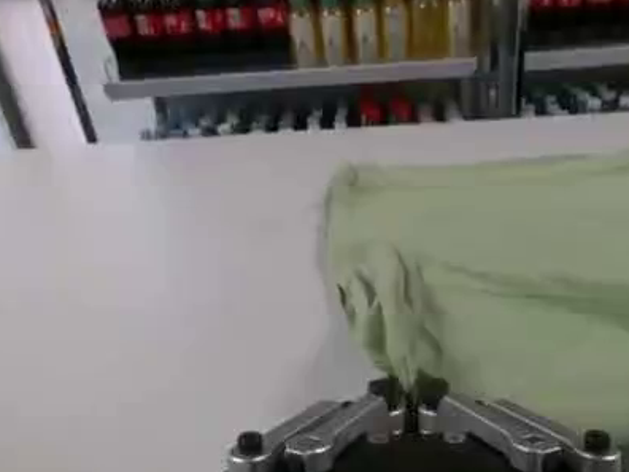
Give the depth of pixel (351, 167) relative to the camera. Tell me briefly.
Pixel (351, 167) sits about 49 centimeters away.
What's the distance to pixel (5, 309) from the camera position? Tell me briefly.
36 centimeters from the camera.
I need to know which of pixel (181, 258) and pixel (164, 151) is farther from the camera. Tell me briefly.
Pixel (164, 151) is more distant.
how far away is pixel (577, 221) from the camera in this shot
Tell me briefly.
It's about 35 centimeters away.
How far from the camera would you say pixel (551, 92) is? Tell me briefly.
Estimated at 141 centimeters.
What is the depth value of pixel (323, 116)? Tell me briefly.
Looks like 142 centimeters.
